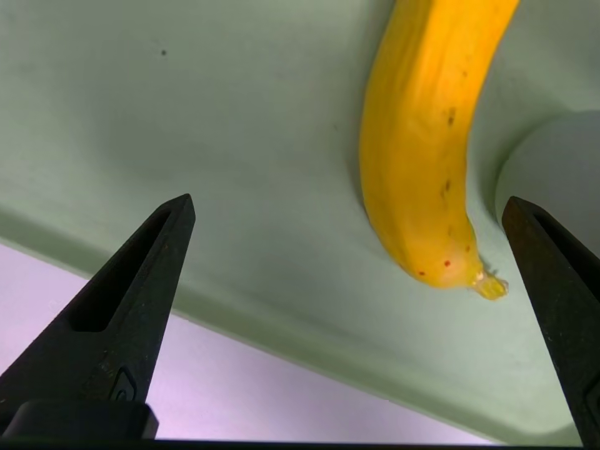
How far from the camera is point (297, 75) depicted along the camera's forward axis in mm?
152

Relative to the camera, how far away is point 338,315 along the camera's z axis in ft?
0.609

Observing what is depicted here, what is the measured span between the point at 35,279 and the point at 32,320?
0.75 inches

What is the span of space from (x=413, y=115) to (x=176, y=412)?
16.9 centimetres

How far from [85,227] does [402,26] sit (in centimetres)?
13.6

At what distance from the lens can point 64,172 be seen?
152mm

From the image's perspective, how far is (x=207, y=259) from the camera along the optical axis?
0.169 meters

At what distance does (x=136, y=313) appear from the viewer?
0.266ft

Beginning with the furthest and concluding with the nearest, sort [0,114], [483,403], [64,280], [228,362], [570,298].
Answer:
[483,403] > [228,362] > [64,280] > [0,114] > [570,298]

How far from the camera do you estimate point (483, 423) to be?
0.219m

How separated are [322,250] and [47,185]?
0.357 ft

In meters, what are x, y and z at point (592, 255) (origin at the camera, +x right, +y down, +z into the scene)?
(0.065, 0.007, 0.088)

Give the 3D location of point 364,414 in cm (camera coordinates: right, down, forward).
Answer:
(3.4, 9.8, 20.8)

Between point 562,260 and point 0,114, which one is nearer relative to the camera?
point 562,260

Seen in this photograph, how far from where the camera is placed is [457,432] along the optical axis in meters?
0.222

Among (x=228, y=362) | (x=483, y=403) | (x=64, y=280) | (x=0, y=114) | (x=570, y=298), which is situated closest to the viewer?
(x=570, y=298)

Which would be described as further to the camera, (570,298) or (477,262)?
(477,262)

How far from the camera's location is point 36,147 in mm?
148

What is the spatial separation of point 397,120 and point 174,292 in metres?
0.084

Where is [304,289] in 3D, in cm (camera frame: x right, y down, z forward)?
(0.2, 2.9, 17.9)

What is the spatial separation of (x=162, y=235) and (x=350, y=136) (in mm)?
91

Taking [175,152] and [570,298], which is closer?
[570,298]

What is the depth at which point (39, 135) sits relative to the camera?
0.147 m
